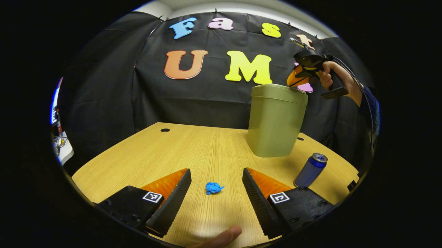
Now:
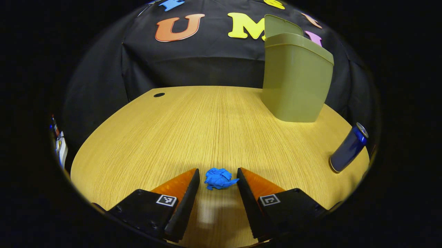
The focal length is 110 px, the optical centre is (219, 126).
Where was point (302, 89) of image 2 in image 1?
[274, 133]
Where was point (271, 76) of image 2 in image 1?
[253, 122]
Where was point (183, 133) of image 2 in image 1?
[187, 164]
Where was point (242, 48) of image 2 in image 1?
[236, 91]
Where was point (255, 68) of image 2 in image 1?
[244, 110]
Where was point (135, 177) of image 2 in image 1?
hidden
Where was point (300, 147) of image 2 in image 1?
[269, 175]
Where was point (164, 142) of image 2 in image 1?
[174, 168]
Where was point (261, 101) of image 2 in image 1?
[245, 140]
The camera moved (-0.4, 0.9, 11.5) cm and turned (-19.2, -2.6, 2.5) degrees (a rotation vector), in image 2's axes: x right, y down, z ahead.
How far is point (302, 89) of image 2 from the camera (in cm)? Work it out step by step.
Match in image 1: (274, 133)
Lens distortion: too large to triangulate
Depth by eye: about 19.4 cm
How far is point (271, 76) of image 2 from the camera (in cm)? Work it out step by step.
Match in image 1: (253, 122)
Lens distortion: too large to triangulate
Depth by eye: about 26.5 cm
